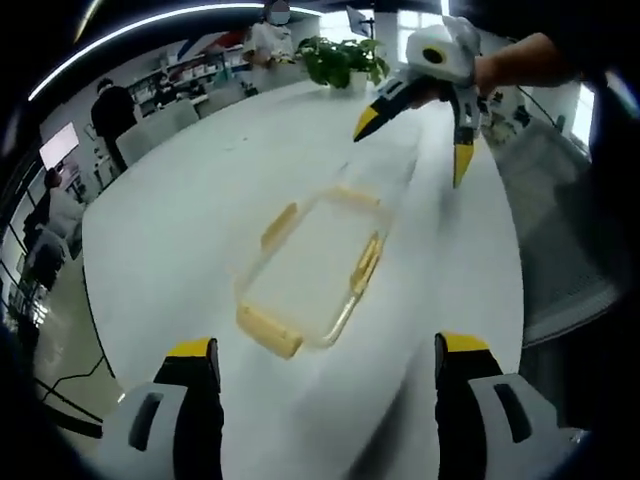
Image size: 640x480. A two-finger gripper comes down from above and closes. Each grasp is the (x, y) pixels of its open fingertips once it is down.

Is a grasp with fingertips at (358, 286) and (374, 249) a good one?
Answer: No

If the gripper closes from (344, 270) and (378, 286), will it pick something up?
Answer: Yes

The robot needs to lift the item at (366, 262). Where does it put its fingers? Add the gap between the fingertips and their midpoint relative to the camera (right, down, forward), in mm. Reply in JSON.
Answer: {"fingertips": [[353, 259], [382, 270]], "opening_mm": 31, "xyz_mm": [40, 24, 201]}

